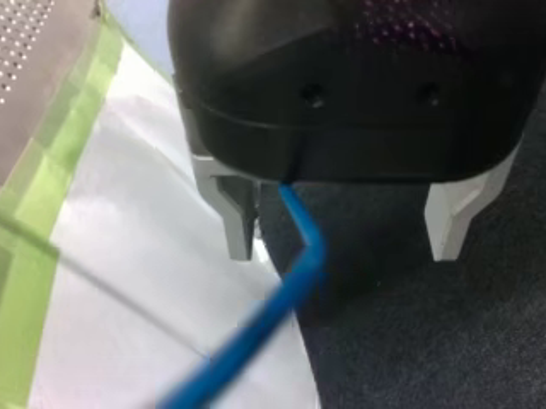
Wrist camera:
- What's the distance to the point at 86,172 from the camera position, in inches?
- 17.3 in, roughly.
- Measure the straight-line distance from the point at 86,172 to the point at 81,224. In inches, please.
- 2.5 in
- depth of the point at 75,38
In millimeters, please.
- The point at 75,38 sits about 570 mm away.
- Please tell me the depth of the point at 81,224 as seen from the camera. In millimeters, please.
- Roughly 393 mm.
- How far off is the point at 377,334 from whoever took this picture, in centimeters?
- The camera is 59.9 cm from the point at 377,334.
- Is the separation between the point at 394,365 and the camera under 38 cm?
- No.
